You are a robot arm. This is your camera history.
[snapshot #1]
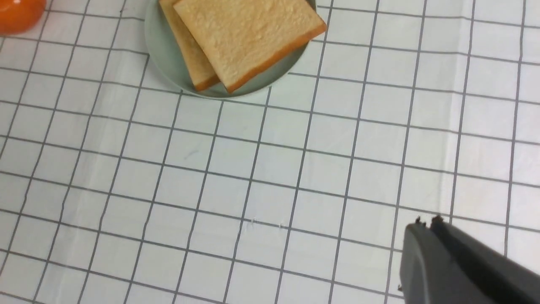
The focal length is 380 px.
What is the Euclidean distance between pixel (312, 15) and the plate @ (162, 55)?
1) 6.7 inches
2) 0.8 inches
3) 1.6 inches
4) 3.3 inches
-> 1
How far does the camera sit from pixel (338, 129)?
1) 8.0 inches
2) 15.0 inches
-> 2
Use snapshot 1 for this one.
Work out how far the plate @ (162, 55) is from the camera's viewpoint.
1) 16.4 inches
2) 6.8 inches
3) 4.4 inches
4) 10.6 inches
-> 1
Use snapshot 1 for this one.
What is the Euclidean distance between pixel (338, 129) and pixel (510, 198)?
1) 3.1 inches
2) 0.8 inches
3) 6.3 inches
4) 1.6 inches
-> 3
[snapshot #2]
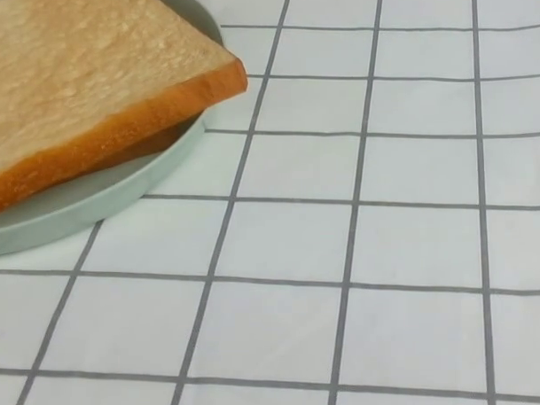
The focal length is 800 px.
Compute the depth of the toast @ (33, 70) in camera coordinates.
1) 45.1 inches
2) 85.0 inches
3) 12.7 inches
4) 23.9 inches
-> 3
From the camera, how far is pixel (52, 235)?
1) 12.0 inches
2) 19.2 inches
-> 1
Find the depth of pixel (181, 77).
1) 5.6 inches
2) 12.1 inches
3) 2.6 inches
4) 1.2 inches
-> 2
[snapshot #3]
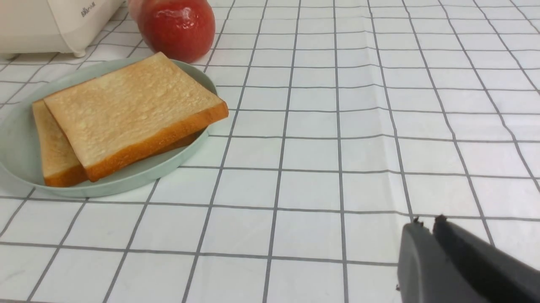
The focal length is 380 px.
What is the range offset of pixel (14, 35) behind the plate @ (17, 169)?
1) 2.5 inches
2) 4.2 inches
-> 2
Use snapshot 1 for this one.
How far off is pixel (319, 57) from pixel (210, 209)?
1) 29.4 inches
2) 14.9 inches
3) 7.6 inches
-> 3
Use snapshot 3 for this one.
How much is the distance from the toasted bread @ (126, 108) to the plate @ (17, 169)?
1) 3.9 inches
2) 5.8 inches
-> 1
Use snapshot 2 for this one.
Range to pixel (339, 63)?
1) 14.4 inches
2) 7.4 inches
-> 1
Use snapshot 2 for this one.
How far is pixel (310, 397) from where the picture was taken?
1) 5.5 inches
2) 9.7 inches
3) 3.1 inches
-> 2
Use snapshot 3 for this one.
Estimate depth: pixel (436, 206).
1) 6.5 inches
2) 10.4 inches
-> 2
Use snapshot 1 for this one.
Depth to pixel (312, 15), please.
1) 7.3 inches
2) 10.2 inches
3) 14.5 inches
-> 3
